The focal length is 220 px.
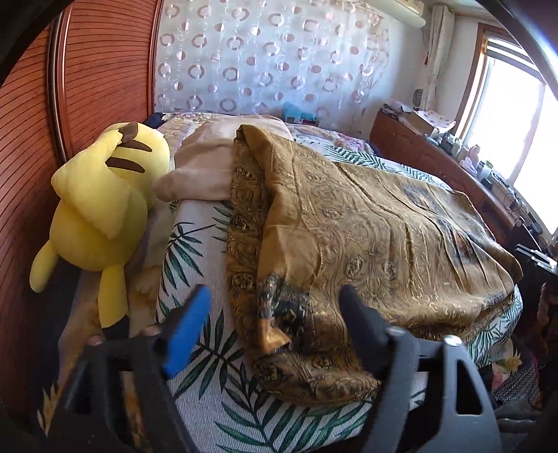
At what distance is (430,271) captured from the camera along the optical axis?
7.57 inches

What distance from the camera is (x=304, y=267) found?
158 mm

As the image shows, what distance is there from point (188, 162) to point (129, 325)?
0.308 metres

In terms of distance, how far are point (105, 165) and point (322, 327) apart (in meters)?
0.411

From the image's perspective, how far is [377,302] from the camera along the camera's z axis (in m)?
0.162

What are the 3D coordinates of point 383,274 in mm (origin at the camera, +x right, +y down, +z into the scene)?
(99, 35, 175)

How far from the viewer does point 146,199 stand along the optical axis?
0.413 metres

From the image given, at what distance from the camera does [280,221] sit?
188mm

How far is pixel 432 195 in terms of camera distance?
37.4cm

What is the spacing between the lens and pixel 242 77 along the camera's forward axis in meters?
1.515

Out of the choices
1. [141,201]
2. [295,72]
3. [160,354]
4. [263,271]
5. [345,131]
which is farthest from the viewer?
[345,131]

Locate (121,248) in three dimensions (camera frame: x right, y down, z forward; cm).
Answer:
(-28.2, 2.4, 32.6)

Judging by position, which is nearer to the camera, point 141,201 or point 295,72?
point 141,201

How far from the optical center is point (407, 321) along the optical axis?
0.483 feet

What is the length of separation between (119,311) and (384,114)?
2.494 meters

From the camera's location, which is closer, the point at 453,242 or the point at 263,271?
the point at 263,271

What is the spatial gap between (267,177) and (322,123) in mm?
2040
